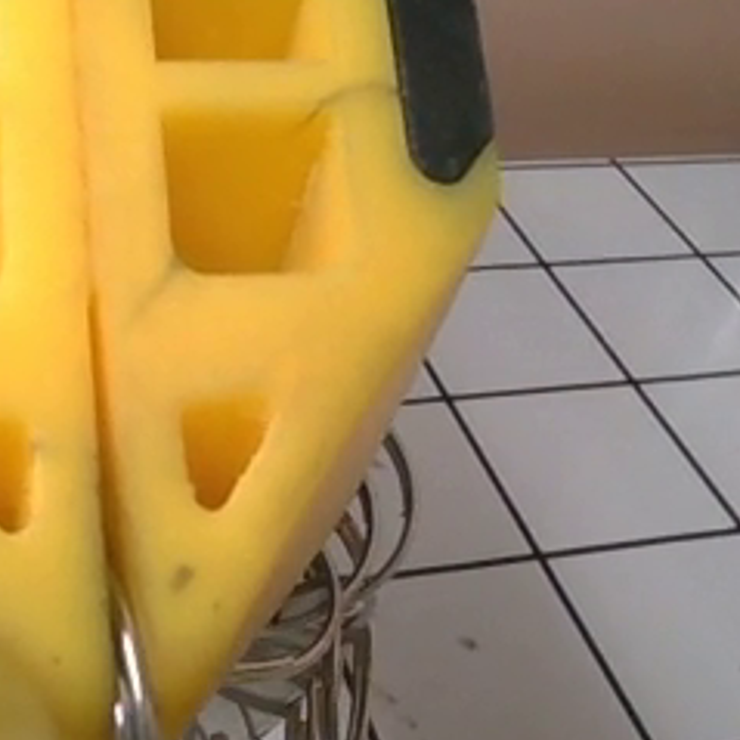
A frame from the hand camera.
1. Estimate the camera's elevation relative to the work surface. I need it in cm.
The camera is at 35.5 cm.
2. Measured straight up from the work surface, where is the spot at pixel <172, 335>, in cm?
Its height is 31.5 cm.
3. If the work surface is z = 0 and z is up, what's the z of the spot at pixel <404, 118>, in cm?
It's 32.1 cm up.
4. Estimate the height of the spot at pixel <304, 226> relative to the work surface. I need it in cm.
Its height is 31.5 cm.
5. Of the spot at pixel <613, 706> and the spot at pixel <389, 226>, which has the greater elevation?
It's the spot at pixel <389, 226>.
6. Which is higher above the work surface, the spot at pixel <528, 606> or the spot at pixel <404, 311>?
It's the spot at pixel <404, 311>.
